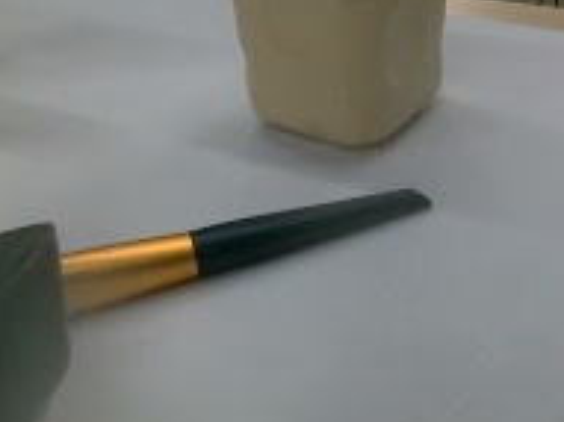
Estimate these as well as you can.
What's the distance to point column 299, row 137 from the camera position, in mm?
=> Close to 320 mm.
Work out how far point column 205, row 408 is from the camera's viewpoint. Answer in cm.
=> I'd say 19.4 cm.
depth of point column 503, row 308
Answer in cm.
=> Roughly 21.2 cm from the viewpoint.
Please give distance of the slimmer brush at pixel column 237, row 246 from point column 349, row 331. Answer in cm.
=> Close to 5.4 cm.
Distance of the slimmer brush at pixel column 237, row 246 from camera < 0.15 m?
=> no
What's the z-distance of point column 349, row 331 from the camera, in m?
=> Point column 349, row 331 sits about 0.212 m away.
